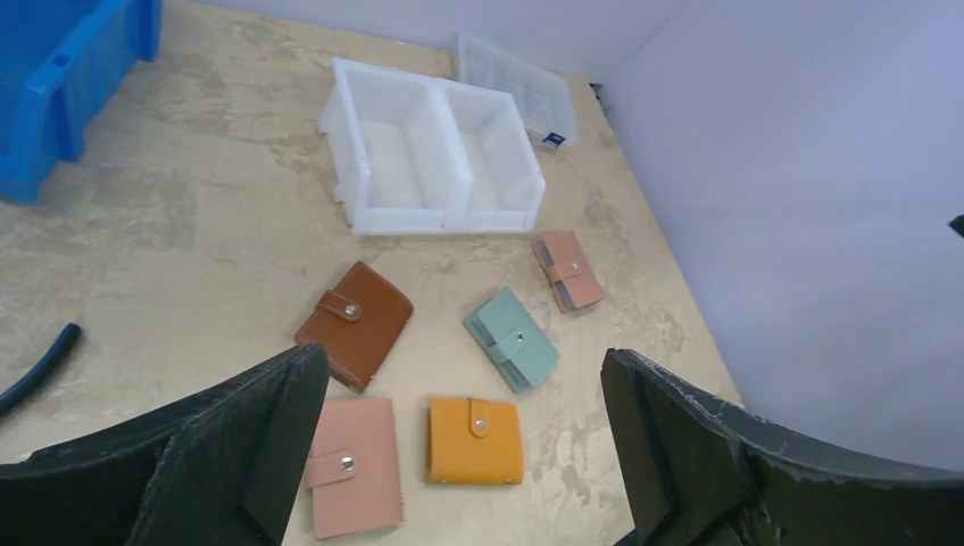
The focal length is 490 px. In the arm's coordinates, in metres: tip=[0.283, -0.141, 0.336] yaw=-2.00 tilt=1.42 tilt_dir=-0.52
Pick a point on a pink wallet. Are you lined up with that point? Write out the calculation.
Pink wallet: pixel (352, 461)
Spot straight below the gripper: (258, 488)
Gap right in the image: about 0.064 m
Gap up in the image: about 0.024 m
Image right, in the arm's axes = (cos(yaw), sin(yaw)) = (cos(-2.00), sin(-2.00)) = (-0.416, -0.909)
Image up, in the arm's axes = (-sin(yaw), cos(yaw)) = (0.909, -0.416)
Move = gap right * image right + gap up * image up = 0.064 * (-0.416, -0.909) + 0.024 * (0.909, -0.416) = (-0.005, -0.068) m
New position = tip + move = (0.283, -0.141) + (-0.005, -0.068) = (0.278, -0.209) m
Distance to move = sqrt((-0.005)^2 + (-0.068)^2) = 0.068 m
Lined up (within 0.02 m)? 0.068 >= 0.02, so no
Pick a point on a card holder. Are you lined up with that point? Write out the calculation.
Card holder: pixel (473, 449)
Spot straight below the gripper: (258, 488)
Gap right in the image: about 0.184 m
Gap up in the image: about 0.048 m
Image right, in the arm's axes = (cos(yaw), sin(yaw)) = (cos(-2.00), sin(-2.00)) = (-0.416, -0.909)
Image up, in the arm's axes = (-sin(yaw), cos(yaw)) = (0.909, -0.416)
Move = gap right * image right + gap up * image up = 0.184 * (-0.416, -0.909) + 0.048 * (0.909, -0.416) = (-0.033, -0.187) m
New position = tip + move = (0.283, -0.141) + (-0.033, -0.187) = (0.250, -0.328) m
Distance to move = sqrt((-0.033)^2 + (-0.187)^2) = 0.190 m
Lined up (within 0.02 m)? 0.190 >= 0.02, so no
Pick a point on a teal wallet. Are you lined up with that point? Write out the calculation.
Teal wallet: pixel (500, 324)
Spot straight below the gripper: (258, 488)
Gap right in the image: about 0.208 m
Gap up in the image: about 0.183 m
Image right, in the arm's axes = (cos(yaw), sin(yaw)) = (cos(-2.00), sin(-2.00)) = (-0.416, -0.909)
Image up, in the arm's axes = (-sin(yaw), cos(yaw)) = (0.909, -0.416)
Move = gap right * image right + gap up * image up = 0.208 * (-0.416, -0.909) + 0.183 * (0.909, -0.416) = (0.080, -0.265) m
New position = tip + move = (0.283, -0.141) + (0.080, -0.265) = (0.363, -0.406) m
Distance to move = sqrt(0.080^2 + (-0.265)^2) = 0.277 m
Lined up (within 0.02 m)? 0.277 >= 0.02, so no
